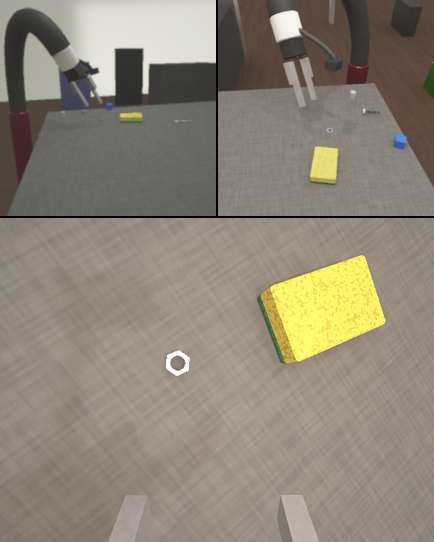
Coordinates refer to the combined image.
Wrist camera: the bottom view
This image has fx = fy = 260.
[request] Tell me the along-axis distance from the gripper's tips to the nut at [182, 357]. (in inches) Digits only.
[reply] 3.9
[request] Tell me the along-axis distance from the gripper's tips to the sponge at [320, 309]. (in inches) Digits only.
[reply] 4.9
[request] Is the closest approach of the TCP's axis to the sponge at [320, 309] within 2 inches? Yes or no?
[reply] no
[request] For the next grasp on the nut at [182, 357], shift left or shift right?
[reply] left
